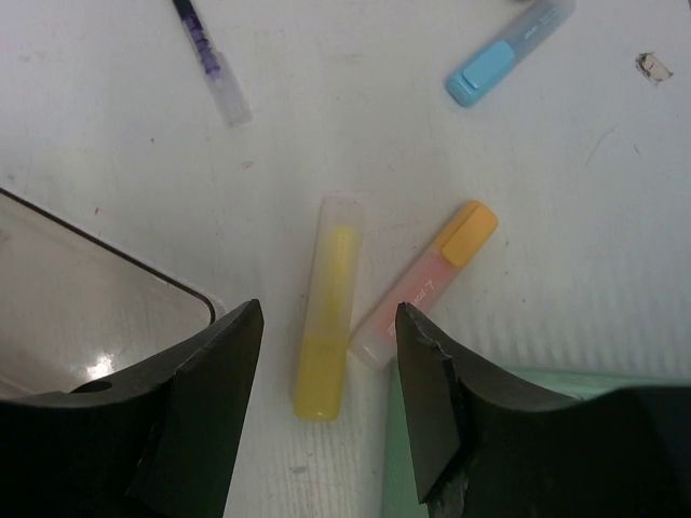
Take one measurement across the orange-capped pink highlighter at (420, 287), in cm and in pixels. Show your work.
Physical size ≈ 11.3 cm
Endpoints: (360, 358), (488, 209)
Size in the image = √((488 − 360)² + (358 − 209)²) = 196 px
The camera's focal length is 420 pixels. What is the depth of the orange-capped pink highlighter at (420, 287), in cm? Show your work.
Distance from the camera = focal length × physical size / size in the image = 420 × 11.3 / 196 = 24.2 cm
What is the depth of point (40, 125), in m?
0.22
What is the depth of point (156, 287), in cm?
21.7
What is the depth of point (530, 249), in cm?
26.8
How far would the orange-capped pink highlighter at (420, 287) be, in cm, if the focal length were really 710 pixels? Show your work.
Distance from the camera = focal length × physical size / size in the image = 710 × 11.3 / 196 = 40.9 cm
